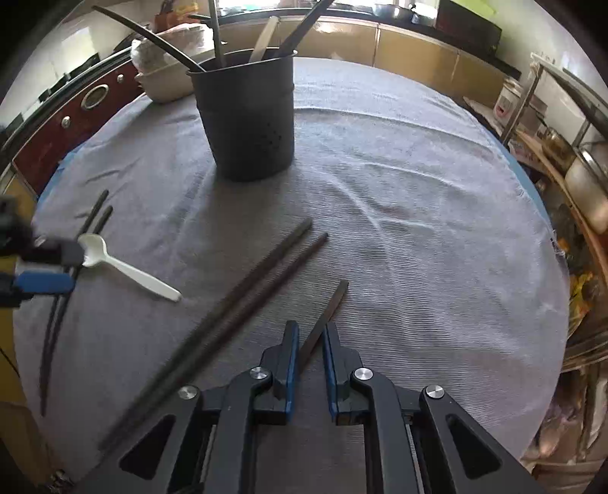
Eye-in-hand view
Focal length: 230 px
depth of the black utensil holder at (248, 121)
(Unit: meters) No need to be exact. About 0.13 meters
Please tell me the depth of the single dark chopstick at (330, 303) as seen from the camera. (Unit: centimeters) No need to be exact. About 14 centimeters
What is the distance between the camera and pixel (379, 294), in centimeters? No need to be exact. About 14 centimeters
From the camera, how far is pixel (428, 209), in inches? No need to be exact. About 7 inches
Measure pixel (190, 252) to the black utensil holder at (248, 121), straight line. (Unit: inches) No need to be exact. About 4 inches
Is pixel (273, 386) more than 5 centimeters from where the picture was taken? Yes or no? Yes
